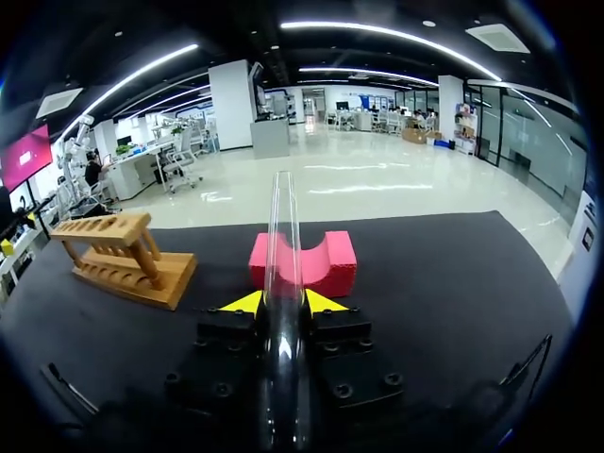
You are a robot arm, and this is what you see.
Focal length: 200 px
### depth from camera for the point at x=265, y=124
Report lengths in m. Just the number.
3.29

### Is the point at x=453, y=229 farther from the camera than the point at x=393, y=98, or is it the other way around?
point at x=393, y=98

### Hey, which is nearer the camera, the point at x=351, y=120 or the point at x=158, y=231?
point at x=158, y=231

### Depth estimate for the point at x=409, y=86, please. Report lengths in m. Just the number.
4.62

### Distance of the point at x=295, y=78 from the lens, in m? Just the number.
4.76

